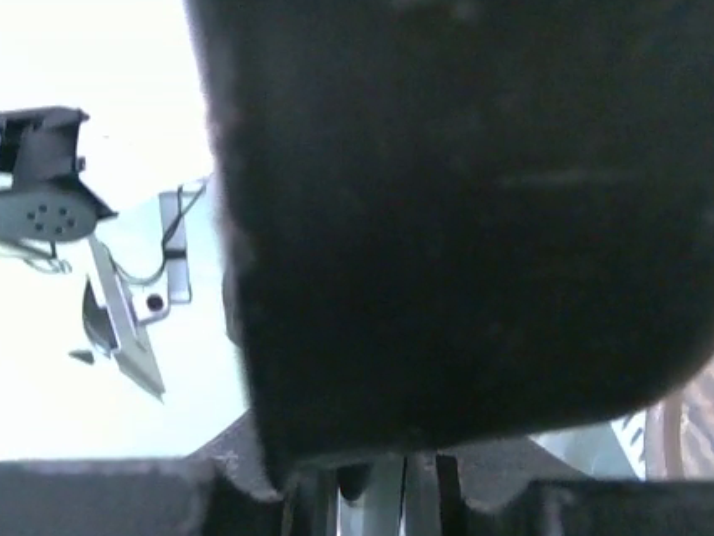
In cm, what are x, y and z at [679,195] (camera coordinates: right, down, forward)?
(2.4, -0.5, 4.8)

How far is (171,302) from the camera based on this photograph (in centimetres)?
94.4

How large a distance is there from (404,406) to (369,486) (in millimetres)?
47

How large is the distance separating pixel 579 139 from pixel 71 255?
907 millimetres

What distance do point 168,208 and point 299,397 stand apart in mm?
857

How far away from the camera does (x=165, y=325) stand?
96.6cm

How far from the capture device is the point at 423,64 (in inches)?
1.62

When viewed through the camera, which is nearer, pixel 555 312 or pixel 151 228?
pixel 555 312

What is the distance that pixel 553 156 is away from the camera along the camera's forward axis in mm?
45

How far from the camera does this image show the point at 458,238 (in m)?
0.049

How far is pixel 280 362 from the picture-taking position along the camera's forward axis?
55 mm

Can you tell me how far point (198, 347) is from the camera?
0.996 m

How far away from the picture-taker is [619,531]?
0.032m

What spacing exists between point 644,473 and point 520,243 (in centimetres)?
36.7

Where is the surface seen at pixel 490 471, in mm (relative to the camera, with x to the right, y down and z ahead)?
(16, 24, 76)

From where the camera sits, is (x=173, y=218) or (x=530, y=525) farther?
(x=173, y=218)

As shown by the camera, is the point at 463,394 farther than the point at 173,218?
No

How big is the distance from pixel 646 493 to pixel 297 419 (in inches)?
1.28

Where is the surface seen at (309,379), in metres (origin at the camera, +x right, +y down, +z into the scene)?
(-0.004, 0.009, 0.056)

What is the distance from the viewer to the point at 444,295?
52 millimetres

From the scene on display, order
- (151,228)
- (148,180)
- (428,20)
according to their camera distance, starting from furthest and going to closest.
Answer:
(151,228), (148,180), (428,20)

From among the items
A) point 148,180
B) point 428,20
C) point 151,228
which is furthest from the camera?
point 151,228
